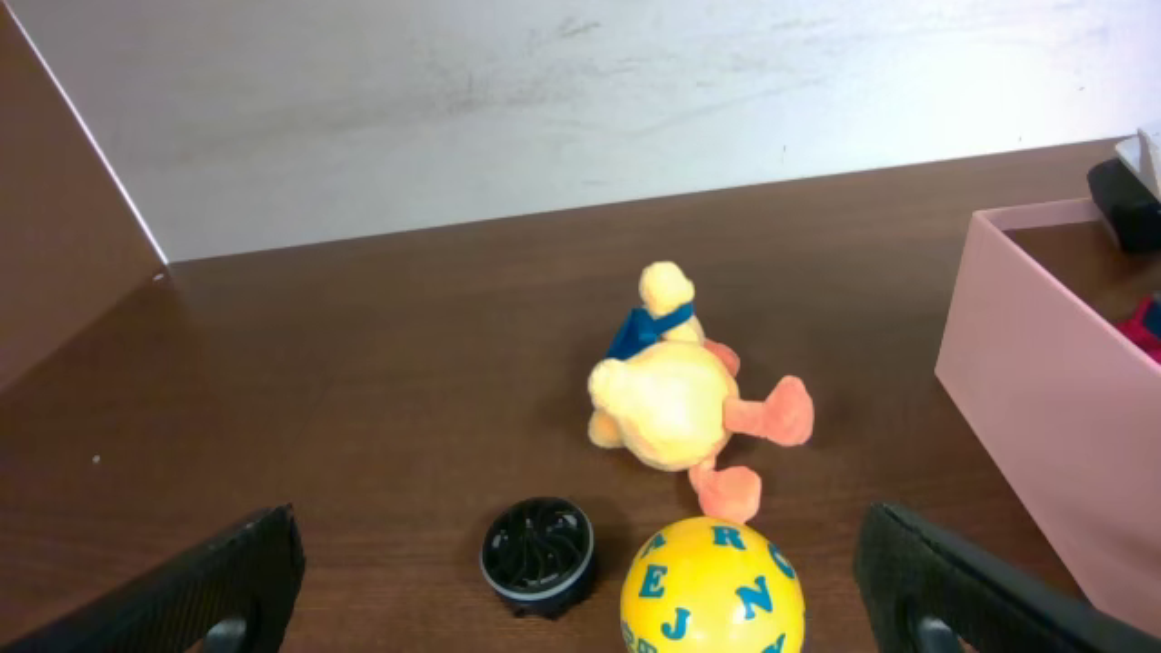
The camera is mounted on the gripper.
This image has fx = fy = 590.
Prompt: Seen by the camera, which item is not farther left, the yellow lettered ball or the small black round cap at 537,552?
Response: The yellow lettered ball.

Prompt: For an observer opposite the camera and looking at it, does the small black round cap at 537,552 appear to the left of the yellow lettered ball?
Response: No.

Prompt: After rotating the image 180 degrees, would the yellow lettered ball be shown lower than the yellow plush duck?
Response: No.

